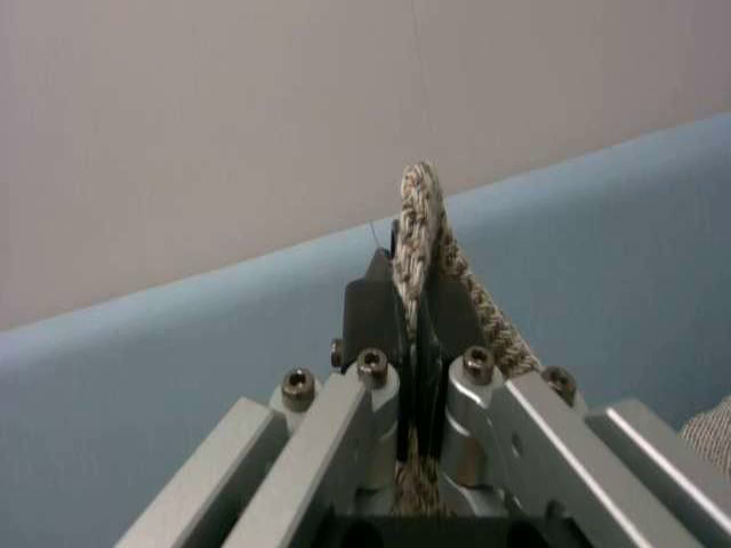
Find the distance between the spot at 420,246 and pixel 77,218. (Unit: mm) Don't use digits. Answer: Seven hundred fifty-five millimetres
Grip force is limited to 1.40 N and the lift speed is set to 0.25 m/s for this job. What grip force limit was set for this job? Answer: The grip force limit is 1.40 N.
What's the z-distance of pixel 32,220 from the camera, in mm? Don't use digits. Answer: Six hundred fifty-five millimetres
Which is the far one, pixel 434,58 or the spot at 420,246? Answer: Pixel 434,58
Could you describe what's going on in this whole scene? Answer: A gripper with silver metal arms and black fingertips is holding a fold of beige, coarsely textured fabric. Behind it is a smooth light blue surface, with a plain pinkish-grey area above. Another bit of woven-looking material shows at the right edge.
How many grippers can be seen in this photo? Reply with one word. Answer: One
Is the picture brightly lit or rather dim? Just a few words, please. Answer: Rather dim, with soft light
